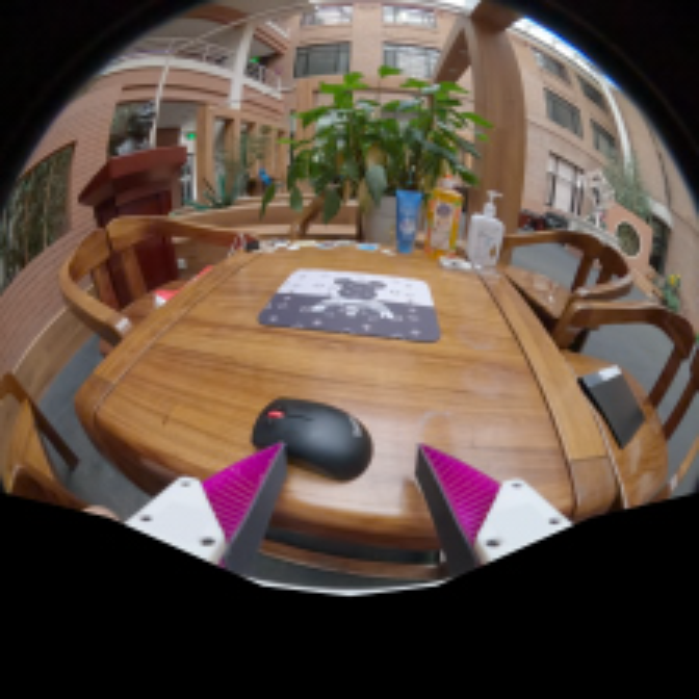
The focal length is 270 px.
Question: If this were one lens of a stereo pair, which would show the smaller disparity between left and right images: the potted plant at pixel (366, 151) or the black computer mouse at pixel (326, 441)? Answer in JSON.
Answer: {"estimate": "the potted plant"}

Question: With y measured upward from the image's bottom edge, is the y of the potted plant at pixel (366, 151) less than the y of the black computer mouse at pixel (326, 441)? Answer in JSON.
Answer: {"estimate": "no"}

